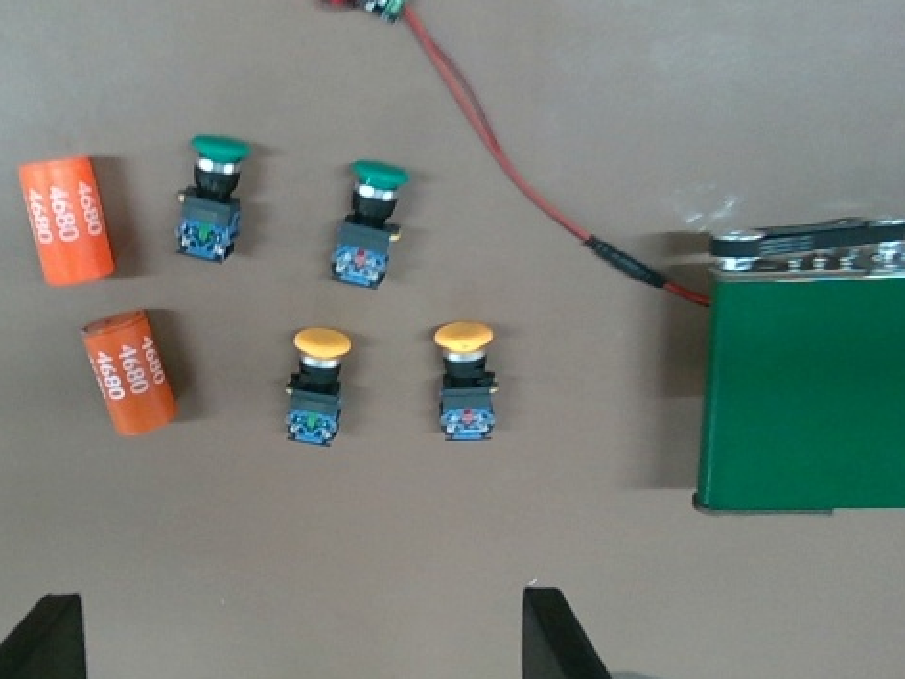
I can touch the yellow-capped button at (x=461, y=336) with my fingertips by moving 3.2 in right, 1.0 in up and 13.4 in forward.
For the fingers to line up with the orange cylinder at (x=62, y=188), the hand should shift 7.1 in left.
Along the tool axis, the orange cylinder at (x=62, y=188) sits beyond the tool tip by 12.8 in.
Aligning the claw with the green-capped button at (x=227, y=150) in the gripper's frame takes 2.8 in left and 5.8 in up.
Measured along the approach axis, the fingertips are short of the green-capped button at (x=227, y=150) by 12.7 in.
